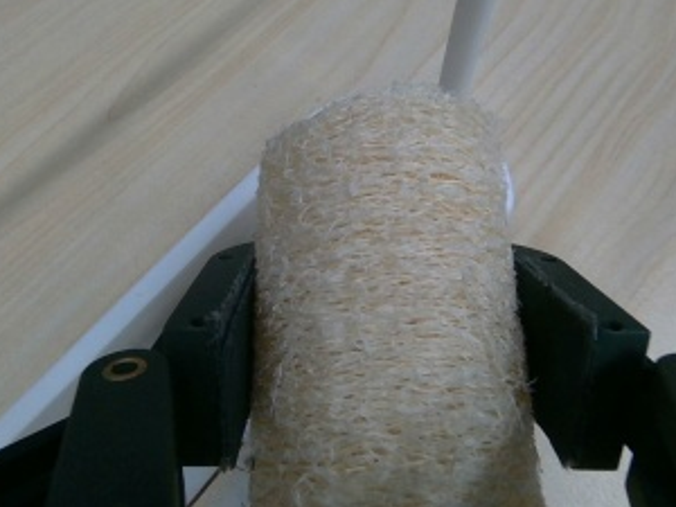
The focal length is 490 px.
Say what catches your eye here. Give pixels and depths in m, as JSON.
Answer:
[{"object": "loofah roll", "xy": [390, 318], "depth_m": 0.060}, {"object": "thin white post", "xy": [469, 32], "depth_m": 0.103}, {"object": "flat white bar", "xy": [140, 307], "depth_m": 0.120}]

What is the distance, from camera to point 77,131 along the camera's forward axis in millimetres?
159

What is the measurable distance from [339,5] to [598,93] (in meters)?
0.096

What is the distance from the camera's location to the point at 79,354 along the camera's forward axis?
0.378ft

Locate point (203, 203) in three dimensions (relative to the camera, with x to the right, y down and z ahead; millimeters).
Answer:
(-41, -15, 148)

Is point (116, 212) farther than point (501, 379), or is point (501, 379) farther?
point (116, 212)

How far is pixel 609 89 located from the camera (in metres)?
0.162

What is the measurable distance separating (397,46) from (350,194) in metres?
0.125

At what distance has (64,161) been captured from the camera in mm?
155

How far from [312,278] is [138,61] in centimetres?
14.3

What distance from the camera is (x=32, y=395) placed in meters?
0.112

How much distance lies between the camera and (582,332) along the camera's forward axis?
69 millimetres

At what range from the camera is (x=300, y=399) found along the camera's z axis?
60 millimetres

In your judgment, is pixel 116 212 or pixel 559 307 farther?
pixel 116 212

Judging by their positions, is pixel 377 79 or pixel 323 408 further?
pixel 377 79

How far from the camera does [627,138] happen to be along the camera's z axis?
0.155 metres

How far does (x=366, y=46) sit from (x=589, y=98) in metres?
0.077

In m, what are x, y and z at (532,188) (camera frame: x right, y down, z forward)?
(0.059, -0.020, 0.148)
